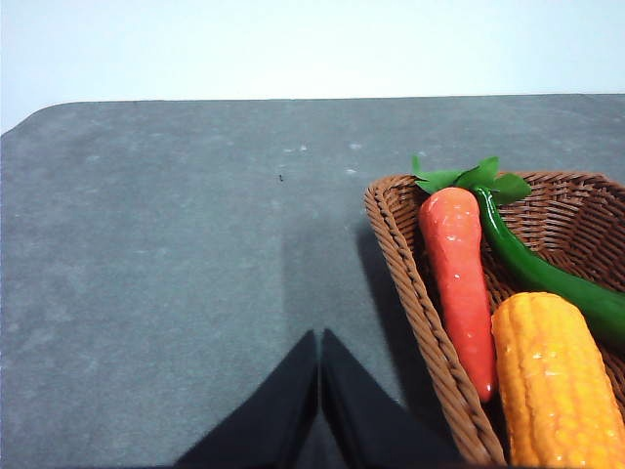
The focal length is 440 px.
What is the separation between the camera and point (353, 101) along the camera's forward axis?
723mm

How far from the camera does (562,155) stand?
0.544 metres

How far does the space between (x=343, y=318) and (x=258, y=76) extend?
0.509 metres

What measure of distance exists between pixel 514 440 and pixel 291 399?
0.139m

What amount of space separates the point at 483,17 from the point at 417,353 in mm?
604

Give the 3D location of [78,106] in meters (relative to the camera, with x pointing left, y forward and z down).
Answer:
(0.374, 0.677, -0.194)

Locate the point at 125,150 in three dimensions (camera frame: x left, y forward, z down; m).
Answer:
(0.238, 0.532, -0.099)

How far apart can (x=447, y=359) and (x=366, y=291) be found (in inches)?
5.38

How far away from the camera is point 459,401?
17.3 cm

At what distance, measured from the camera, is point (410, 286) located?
8.97 inches

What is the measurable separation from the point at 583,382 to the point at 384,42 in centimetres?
61.6

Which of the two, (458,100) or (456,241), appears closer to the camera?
(456,241)

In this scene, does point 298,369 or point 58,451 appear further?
point 58,451

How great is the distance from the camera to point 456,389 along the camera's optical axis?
178mm

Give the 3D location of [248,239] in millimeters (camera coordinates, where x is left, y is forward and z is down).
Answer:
(66, 379, 5)

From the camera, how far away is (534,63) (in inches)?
28.96

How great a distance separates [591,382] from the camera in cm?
18.7

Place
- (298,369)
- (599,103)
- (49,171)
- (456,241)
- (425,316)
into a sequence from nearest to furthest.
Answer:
(298,369) → (425,316) → (456,241) → (49,171) → (599,103)

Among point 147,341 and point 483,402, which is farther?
point 147,341

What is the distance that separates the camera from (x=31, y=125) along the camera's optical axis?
605mm

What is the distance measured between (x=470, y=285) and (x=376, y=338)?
0.227 feet

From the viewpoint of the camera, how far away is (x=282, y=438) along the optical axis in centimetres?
7.4

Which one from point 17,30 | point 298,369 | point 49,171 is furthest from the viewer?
point 17,30
